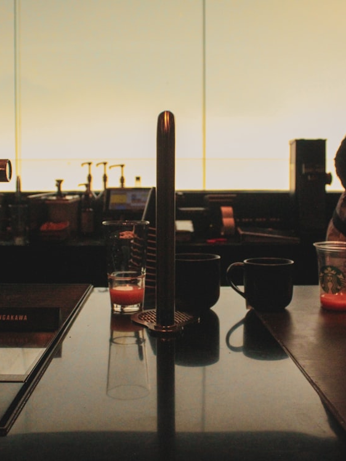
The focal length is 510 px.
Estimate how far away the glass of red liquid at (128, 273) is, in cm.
100.7
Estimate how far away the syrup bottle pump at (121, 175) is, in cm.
321.5
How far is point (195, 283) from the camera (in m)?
1.00
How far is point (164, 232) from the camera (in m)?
0.81
